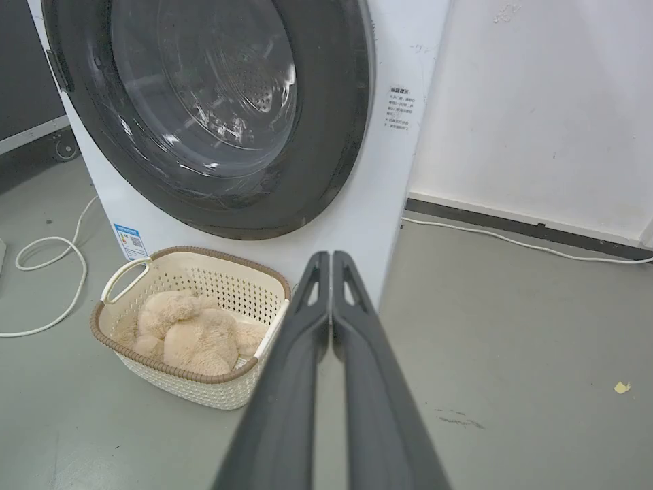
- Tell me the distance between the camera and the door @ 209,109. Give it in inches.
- Around 20.9 inches
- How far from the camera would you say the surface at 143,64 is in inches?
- Around 20.0 inches
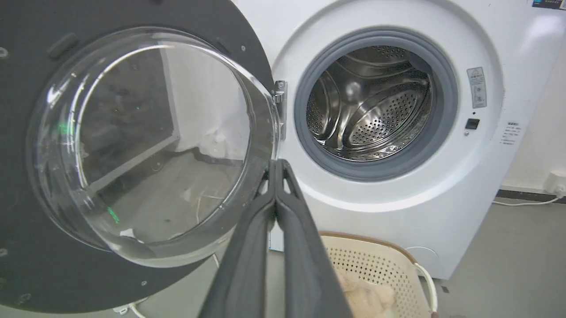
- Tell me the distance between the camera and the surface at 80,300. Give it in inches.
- Around 9.6 inches
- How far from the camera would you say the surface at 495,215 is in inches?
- Around 34.7 inches
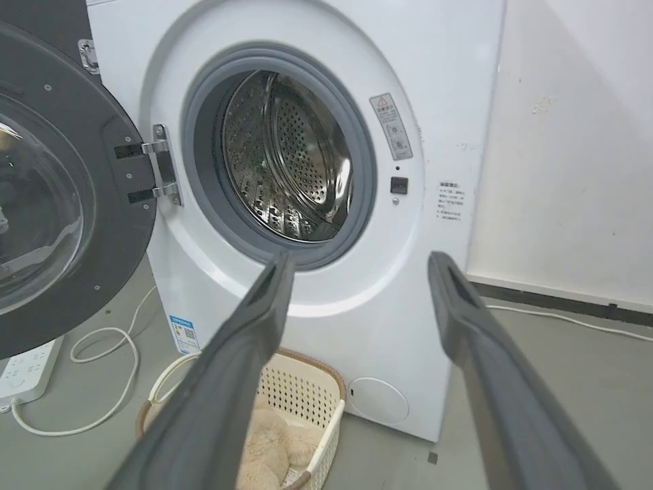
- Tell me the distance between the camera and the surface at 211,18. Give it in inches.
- Around 18.0 inches
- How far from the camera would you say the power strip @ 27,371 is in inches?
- Around 31.6 inches
